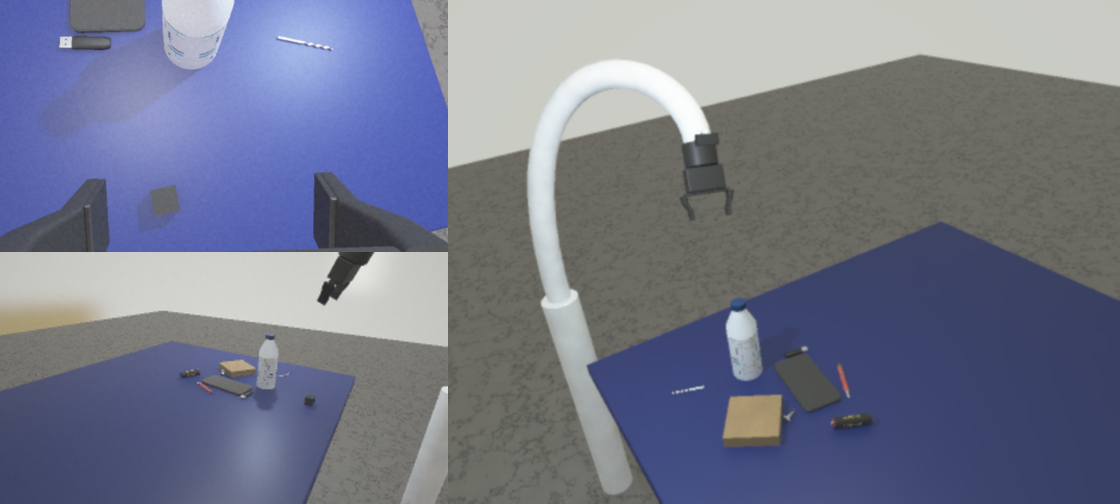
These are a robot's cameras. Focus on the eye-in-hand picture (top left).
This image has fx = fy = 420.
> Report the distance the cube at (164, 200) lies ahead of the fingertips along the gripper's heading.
I'd say 23.2 cm.
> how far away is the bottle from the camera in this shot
It's roughly 32.1 cm from the lens.
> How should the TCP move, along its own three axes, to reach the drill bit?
10.4 cm to the right, 2.7 cm up and 33.0 cm forward, relative to the hand.
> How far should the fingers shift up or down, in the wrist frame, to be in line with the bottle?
That's 6.6 cm up, gripper frame.
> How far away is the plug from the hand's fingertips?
It measures 32.8 cm.
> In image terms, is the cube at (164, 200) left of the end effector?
Yes.
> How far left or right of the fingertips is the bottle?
Best guess: 1.0 cm to the left.
